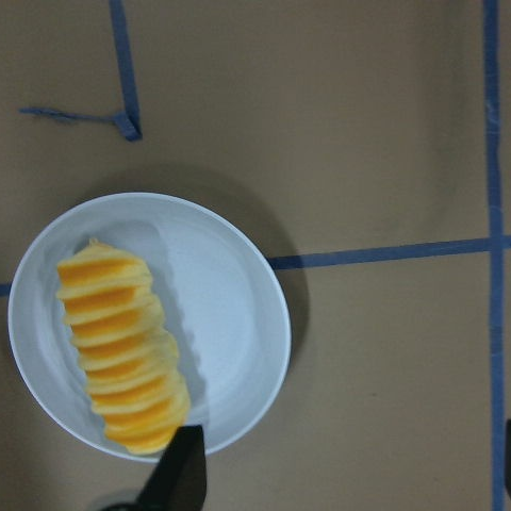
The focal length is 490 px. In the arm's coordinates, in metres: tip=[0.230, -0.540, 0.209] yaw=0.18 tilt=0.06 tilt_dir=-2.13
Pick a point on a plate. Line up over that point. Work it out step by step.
Plate: pixel (217, 287)
Where the gripper would land: (344, 295)
Gap right in the image ~ -0.094 m
Gap up in the image ~ 0.007 m
Image right, in the arm's axes = (cos(yaw), sin(yaw)) = (cos(0.18), sin(0.18)) = (0.984, 0.179)
Image up, in the arm's axes = (-sin(yaw), cos(yaw)) = (-0.179, 0.984)
Move = gap right * image right + gap up * image up = -0.094 * (0.984, 0.179) + 0.007 * (-0.179, 0.984) = (-0.094, -0.010) m
Target = tip + move = (0.230, -0.540) + (-0.094, -0.010) = (0.136, -0.550) m
Length of the move = sqrt((-0.094)**2 + (-0.010)**2) = 0.095 m
Already lined up (within 0.02 m)? 0.095 >= 0.02, so no
